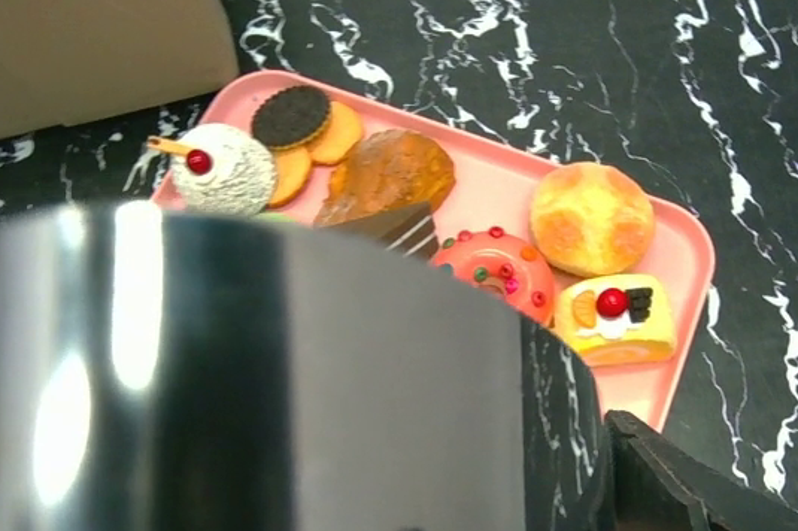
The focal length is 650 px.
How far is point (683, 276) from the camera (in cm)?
35.6
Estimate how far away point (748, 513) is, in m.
0.08
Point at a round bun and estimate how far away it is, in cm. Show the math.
Location: (591, 206)
Opposite edges: (531, 220), (654, 220)
Apparent size = 654 - 531 = 123 px
Real size ~ 6.4 cm
Depth = focal length * real size / apparent size = 650 * 6.4 / 123 = 33.8 cm
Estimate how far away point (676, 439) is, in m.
0.33
